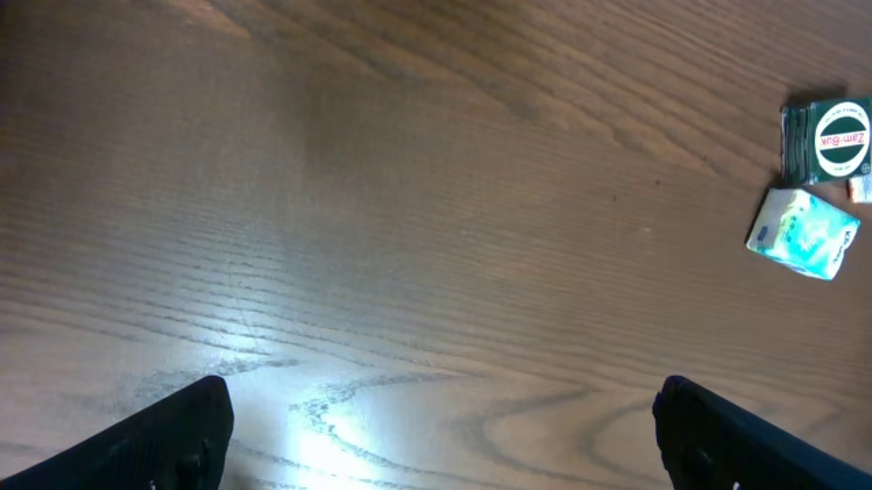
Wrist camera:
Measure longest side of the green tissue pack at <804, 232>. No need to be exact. ~3 inches
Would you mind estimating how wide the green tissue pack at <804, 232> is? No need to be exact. ~2 inches
